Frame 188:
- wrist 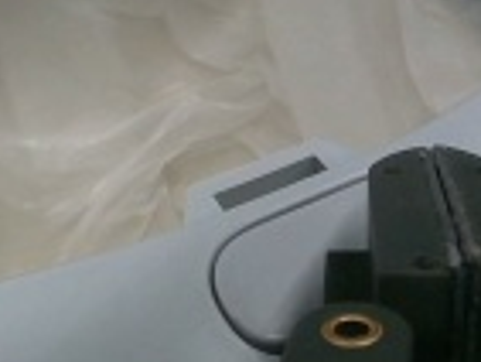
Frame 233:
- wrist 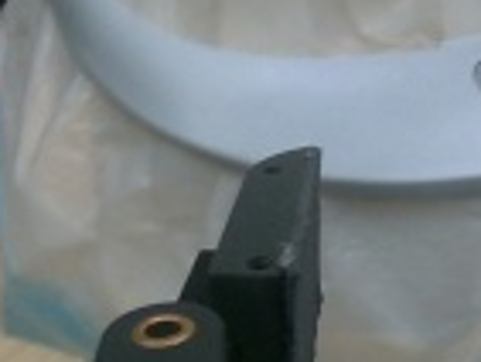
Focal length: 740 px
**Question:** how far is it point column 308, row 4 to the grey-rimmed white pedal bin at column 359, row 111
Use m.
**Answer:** ~0.188 m

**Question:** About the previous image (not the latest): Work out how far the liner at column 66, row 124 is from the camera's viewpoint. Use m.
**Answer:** Somewhere near 0.288 m.

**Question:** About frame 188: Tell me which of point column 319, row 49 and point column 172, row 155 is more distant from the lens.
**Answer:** Point column 172, row 155 is further away.

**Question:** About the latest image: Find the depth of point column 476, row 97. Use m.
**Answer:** The camera is 0.149 m from point column 476, row 97.

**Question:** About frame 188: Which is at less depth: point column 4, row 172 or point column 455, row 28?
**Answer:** Point column 455, row 28 is the nearer one.

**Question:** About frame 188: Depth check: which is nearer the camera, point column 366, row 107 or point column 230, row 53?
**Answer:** Point column 366, row 107, I think.

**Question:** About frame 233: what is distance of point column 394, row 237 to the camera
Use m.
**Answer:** The camera is 0.145 m from point column 394, row 237.

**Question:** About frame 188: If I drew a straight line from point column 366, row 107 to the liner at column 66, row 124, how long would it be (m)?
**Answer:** My estimate is 0.119 m.

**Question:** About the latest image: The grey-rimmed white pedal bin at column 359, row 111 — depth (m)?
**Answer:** It's roughly 0.146 m from the lens.

